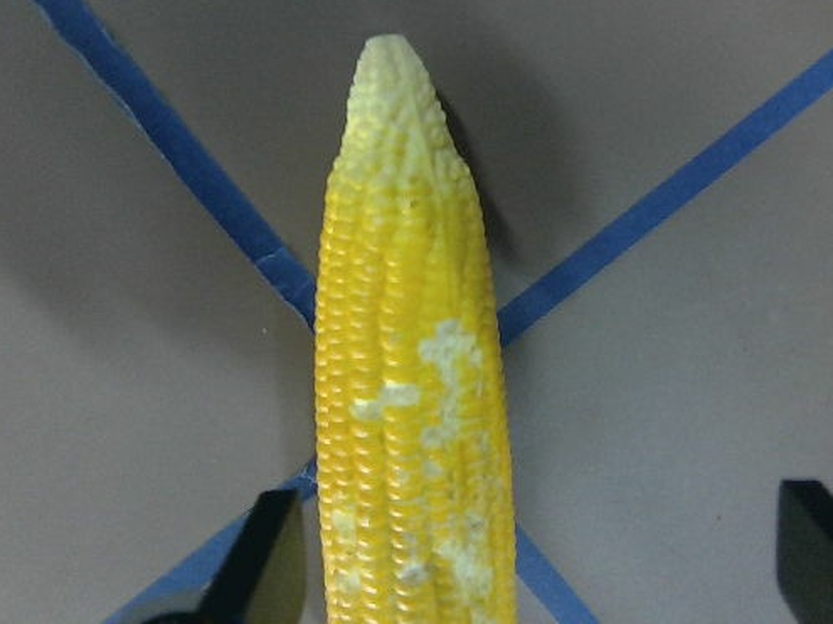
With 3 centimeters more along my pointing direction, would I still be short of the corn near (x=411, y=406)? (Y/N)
N
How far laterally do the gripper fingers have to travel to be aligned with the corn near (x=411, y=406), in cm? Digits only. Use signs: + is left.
2.7
